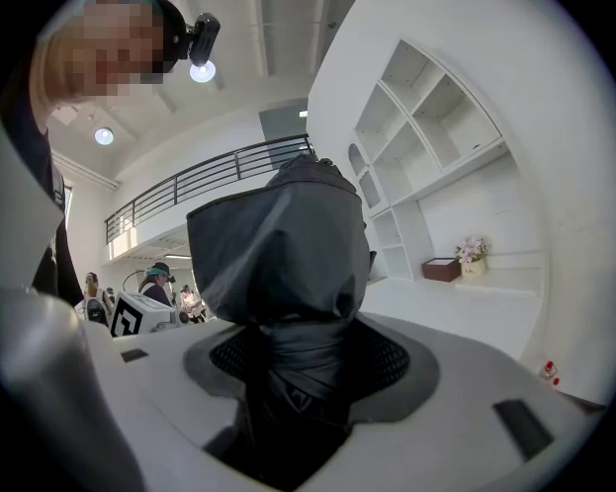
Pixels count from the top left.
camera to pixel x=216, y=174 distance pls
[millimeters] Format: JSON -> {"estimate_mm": 2746}
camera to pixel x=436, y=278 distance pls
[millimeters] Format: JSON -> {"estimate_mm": 688}
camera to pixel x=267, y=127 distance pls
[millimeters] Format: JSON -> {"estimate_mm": 3063}
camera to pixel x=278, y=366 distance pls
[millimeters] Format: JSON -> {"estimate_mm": 81}
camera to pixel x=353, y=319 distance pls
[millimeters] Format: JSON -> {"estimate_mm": 94}
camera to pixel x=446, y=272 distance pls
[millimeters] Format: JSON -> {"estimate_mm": 608}
